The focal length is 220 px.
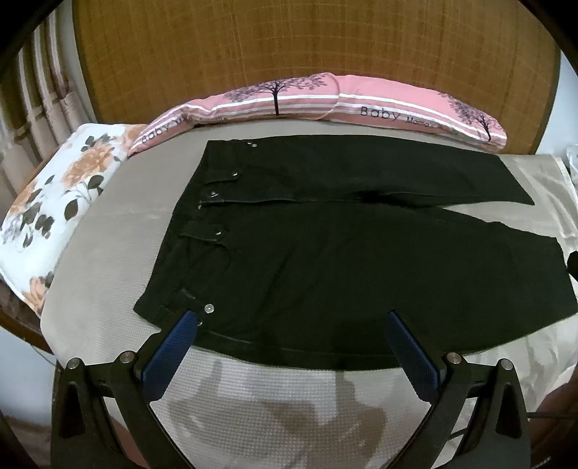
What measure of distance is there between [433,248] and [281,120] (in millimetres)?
427

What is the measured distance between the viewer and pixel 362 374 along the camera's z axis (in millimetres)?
157

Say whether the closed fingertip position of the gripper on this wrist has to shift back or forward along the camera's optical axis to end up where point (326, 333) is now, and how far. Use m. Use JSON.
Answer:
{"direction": "forward", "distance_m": 0.051}

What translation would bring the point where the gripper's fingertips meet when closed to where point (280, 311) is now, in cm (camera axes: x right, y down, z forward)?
(-0.8, 2.5, 6.5)

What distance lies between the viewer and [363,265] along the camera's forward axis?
222mm

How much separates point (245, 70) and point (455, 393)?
0.77 m

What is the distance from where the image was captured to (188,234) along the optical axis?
0.26m

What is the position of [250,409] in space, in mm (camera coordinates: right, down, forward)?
(-33, 134, 144)

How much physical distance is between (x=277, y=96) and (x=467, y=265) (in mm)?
486

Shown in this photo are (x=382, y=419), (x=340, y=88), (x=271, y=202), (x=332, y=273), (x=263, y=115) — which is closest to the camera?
(x=382, y=419)

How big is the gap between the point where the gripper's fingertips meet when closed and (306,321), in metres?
0.07

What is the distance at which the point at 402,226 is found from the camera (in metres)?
0.25

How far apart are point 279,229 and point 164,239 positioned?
0.493ft

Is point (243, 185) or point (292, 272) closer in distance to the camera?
point (292, 272)

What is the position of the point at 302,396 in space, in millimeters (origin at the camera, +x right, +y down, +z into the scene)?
(9, 122, 151)

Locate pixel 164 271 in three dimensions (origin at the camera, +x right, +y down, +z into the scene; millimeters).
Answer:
(-141, 30, 223)

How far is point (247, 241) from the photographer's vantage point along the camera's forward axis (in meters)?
0.25

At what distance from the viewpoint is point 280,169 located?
32.8cm

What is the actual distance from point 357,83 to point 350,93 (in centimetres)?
4.4

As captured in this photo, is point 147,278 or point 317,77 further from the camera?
point 317,77

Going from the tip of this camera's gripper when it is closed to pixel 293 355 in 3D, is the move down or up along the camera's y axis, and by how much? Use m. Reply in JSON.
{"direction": "down", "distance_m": 0.057}

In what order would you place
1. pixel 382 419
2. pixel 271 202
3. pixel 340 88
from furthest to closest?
pixel 340 88
pixel 271 202
pixel 382 419

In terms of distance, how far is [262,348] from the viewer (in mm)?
175

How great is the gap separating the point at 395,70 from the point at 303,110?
0.34 meters

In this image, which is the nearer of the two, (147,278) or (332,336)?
(332,336)

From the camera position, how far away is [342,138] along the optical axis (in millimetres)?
398

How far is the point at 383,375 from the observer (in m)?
0.15
